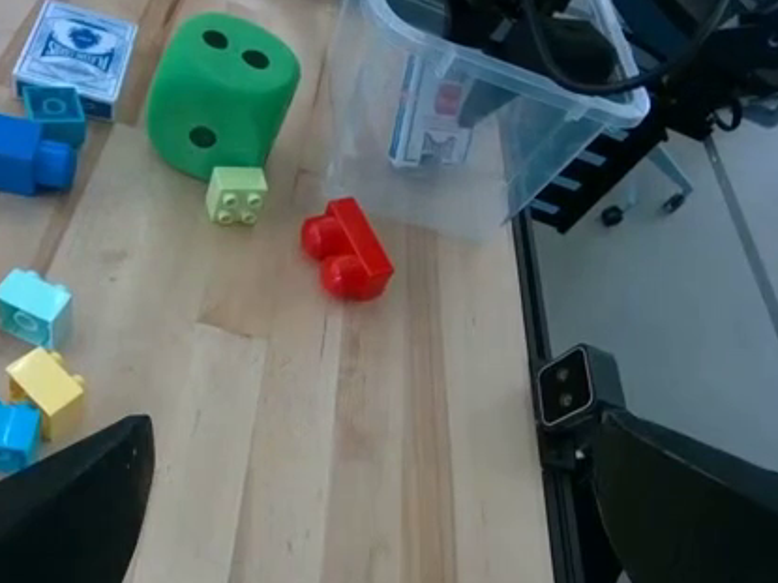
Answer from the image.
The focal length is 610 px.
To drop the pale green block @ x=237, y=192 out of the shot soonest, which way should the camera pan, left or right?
right
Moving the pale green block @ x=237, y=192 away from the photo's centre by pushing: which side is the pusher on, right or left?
right
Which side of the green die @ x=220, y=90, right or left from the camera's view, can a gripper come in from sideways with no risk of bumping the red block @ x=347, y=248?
left
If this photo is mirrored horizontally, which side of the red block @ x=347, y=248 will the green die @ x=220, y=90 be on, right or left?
right
